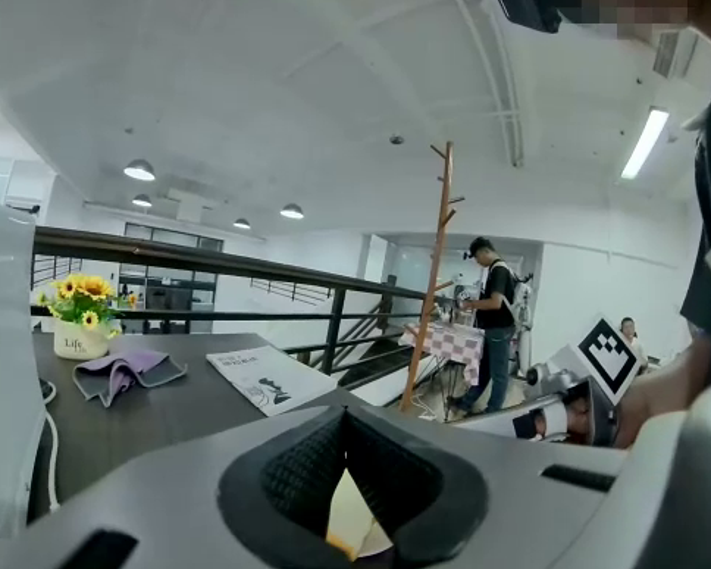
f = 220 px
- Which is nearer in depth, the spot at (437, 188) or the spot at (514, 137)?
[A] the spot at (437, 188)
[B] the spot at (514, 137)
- [B] the spot at (514, 137)
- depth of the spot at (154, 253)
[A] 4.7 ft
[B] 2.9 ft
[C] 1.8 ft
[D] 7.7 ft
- [C] 1.8 ft
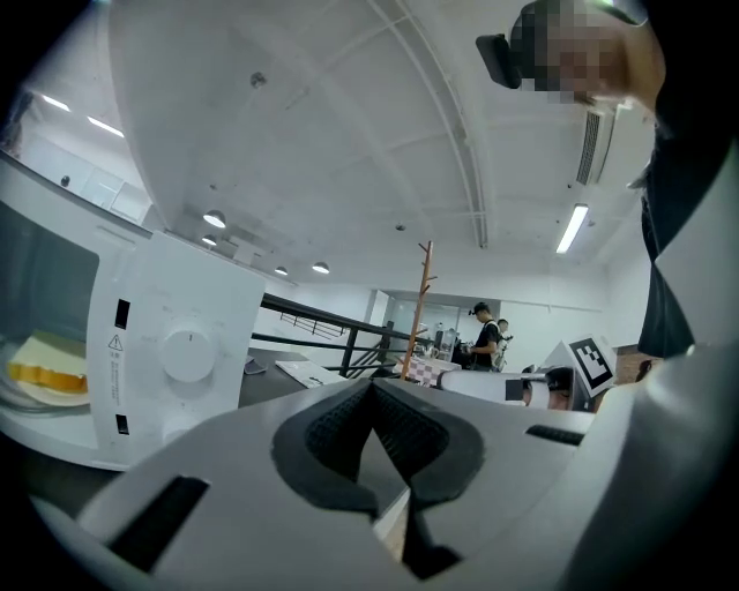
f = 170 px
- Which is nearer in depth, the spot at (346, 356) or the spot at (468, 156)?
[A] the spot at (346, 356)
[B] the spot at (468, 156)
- [A] the spot at (346, 356)
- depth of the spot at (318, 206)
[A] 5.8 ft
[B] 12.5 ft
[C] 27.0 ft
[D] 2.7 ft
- [B] 12.5 ft
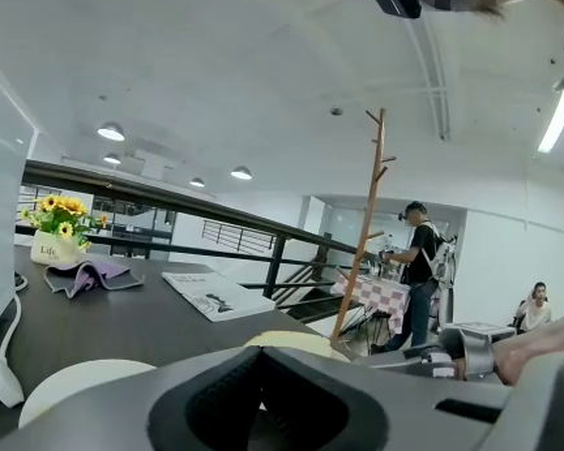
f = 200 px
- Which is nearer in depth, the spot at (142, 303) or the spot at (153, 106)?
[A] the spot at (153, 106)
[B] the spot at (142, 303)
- [B] the spot at (142, 303)
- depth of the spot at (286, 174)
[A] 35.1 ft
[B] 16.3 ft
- [B] 16.3 ft
